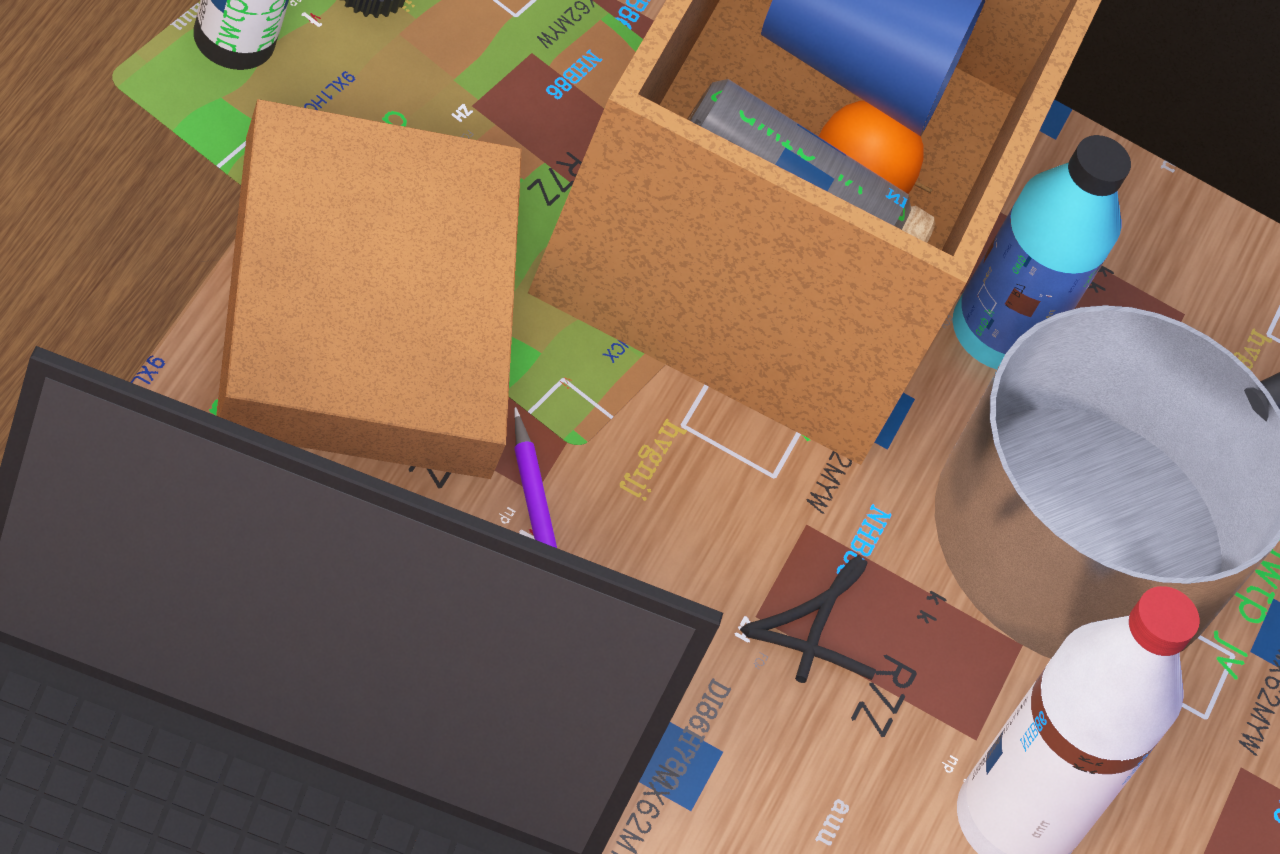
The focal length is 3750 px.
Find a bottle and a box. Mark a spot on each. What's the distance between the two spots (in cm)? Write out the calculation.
Bottle: at (1080, 730), depth ≈ 177.7 cm
Box: at (372, 290), depth ≈ 193.4 cm
Offset across the image ≈ 40.7 cm
Depth offset = 193.4 - 177.7 = 15.7 cm
Distance = sqrt(offset across the image^2 + depth offset^2) = sqrt(40.7^2 + 15.7^2) = 43.6 cm
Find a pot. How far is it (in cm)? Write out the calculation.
Location: (1110, 475)
Edge pixels: (1035, 651), (1199, 332)
Span in the image = sqrt((1199 - 1035)^2 + (651 - 332)^2) = 359 px
Physical span ≈ 19.3 cm
Depth = focal length * physical span / span in the image = 3750 * 19.3 / 359 = 201.6 cm
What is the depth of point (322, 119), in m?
1.987
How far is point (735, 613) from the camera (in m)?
1.927
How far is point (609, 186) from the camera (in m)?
1.915
